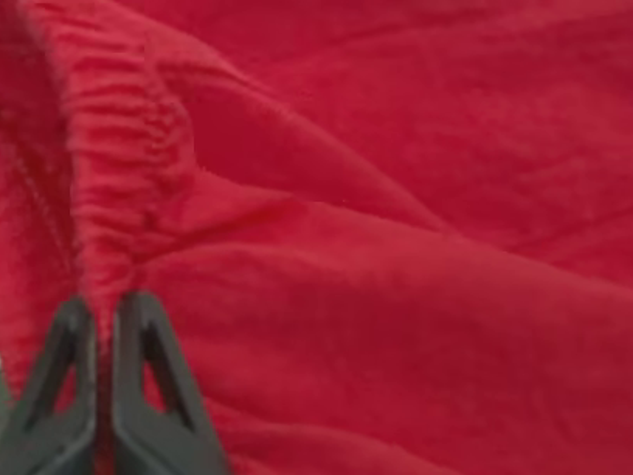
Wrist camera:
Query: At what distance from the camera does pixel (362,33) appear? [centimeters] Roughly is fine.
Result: roughly 18cm
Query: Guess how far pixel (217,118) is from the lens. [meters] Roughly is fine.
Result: roughly 0.14m
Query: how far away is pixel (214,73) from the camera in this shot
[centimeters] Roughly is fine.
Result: roughly 14cm
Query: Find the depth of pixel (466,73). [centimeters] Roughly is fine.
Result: roughly 18cm
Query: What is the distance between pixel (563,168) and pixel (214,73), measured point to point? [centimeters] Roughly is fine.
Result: roughly 8cm
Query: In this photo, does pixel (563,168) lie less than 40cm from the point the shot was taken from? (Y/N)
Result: Y
